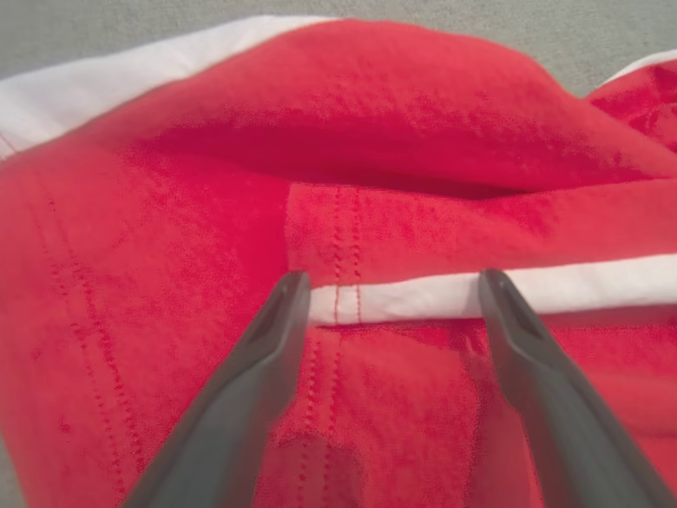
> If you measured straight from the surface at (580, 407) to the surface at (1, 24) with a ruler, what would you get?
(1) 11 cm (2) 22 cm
(2)
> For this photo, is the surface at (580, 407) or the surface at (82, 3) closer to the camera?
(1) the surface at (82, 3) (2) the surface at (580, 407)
(2)
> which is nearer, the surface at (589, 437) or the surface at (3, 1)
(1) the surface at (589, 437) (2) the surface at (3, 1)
(1)
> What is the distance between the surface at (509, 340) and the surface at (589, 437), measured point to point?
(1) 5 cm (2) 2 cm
(2)
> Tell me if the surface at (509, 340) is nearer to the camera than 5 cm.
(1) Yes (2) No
(2)
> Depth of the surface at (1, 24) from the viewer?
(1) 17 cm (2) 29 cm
(1)
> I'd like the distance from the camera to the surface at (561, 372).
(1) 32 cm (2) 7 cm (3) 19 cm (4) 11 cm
(2)
